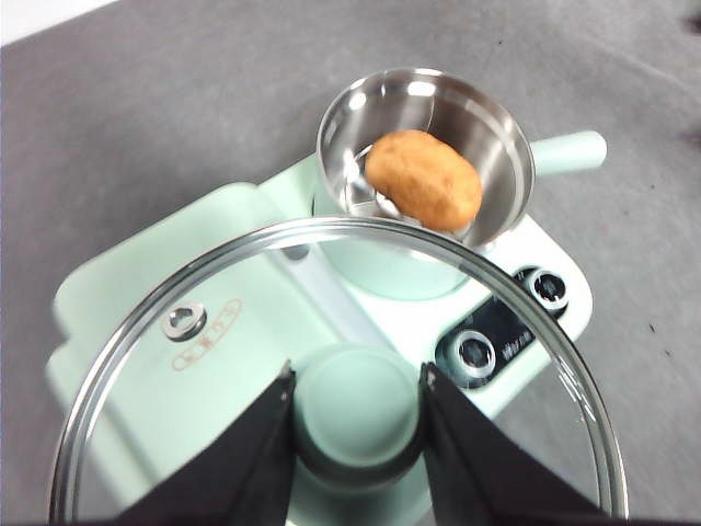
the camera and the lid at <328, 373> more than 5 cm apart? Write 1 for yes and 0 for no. 1
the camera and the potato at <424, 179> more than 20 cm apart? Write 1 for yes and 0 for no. 1
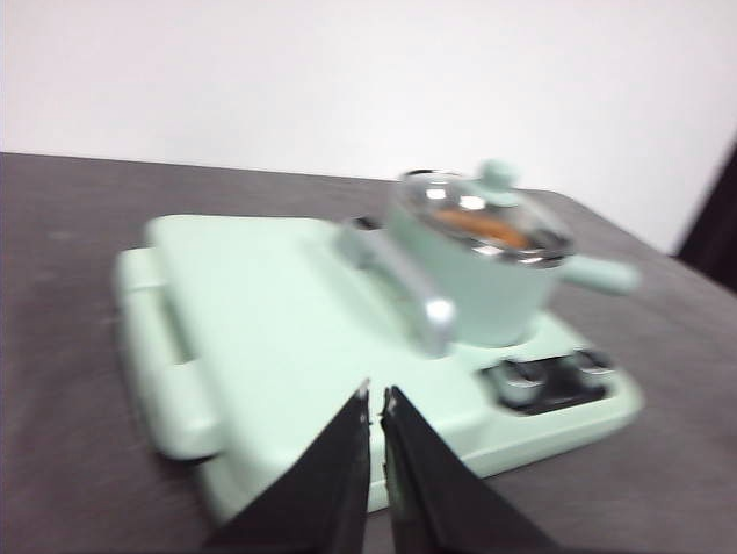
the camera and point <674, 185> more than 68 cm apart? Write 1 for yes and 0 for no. 1
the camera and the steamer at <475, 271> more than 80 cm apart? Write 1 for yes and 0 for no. 0
